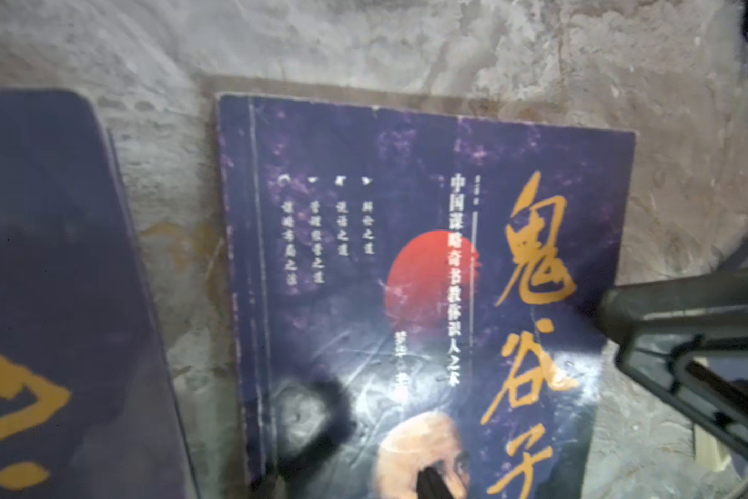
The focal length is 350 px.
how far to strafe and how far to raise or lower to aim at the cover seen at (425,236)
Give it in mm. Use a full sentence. The horizontal and vertical correction to target the cover seen at (425,236) is 23 mm right and 50 mm up.
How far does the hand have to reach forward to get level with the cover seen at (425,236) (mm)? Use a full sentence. Depth-wise, along the approach, the cover seen at (425,236) lies in front of the fingers by 43 mm.
